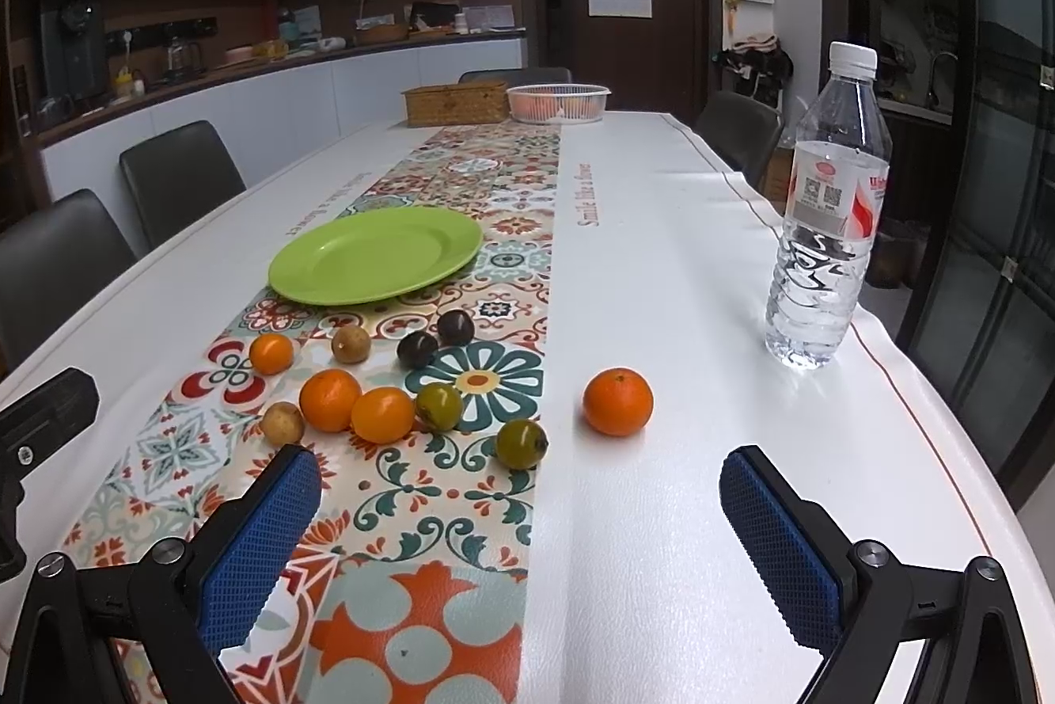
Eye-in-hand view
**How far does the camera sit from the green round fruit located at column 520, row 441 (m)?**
It's 0.247 meters away.

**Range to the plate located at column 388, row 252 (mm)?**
495 millimeters or so.

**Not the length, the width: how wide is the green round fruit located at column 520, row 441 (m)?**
Probably around 0.027 meters.

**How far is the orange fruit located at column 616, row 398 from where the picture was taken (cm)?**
26.1 centimeters from the camera.

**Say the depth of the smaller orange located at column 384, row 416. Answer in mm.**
The smaller orange located at column 384, row 416 sits about 264 millimeters away.

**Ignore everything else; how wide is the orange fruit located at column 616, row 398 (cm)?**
Somewhere near 3.9 centimeters.

